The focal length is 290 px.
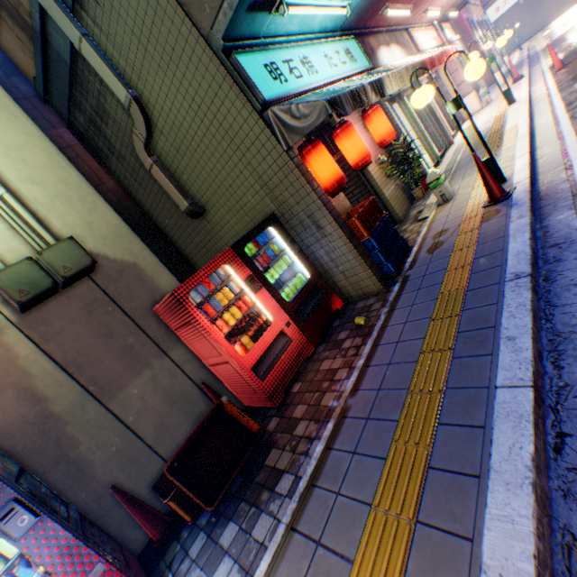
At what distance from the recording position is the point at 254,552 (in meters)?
2.40

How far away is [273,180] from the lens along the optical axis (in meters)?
4.61

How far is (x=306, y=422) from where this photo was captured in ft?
10.9

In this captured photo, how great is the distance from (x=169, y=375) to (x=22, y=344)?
1657 mm

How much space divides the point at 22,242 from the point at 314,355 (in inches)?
162

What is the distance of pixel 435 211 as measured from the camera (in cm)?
614

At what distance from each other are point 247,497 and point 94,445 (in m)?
1.92

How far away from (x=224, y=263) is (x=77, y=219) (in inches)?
81.7

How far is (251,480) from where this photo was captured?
10.3 feet

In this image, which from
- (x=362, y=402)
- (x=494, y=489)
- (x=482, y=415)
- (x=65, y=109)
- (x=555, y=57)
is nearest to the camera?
(x=494, y=489)

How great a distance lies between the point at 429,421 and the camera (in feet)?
7.50

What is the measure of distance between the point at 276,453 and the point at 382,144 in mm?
6682

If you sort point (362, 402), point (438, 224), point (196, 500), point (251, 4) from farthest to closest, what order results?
1. point (438, 224)
2. point (251, 4)
3. point (196, 500)
4. point (362, 402)

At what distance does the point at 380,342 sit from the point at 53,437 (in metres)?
3.89

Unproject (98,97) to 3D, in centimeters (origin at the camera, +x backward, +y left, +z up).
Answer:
(-557, 367, 368)

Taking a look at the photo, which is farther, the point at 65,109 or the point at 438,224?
the point at 65,109

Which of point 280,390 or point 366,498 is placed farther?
point 280,390

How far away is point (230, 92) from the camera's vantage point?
13.4ft

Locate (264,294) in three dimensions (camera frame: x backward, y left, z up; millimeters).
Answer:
(-4285, 355, -87)

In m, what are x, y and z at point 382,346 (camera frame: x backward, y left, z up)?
(-3.50, -1.14, -0.71)

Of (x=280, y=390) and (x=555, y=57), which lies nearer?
(x=280, y=390)

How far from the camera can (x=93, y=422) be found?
3426 mm

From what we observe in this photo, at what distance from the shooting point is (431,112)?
1031cm
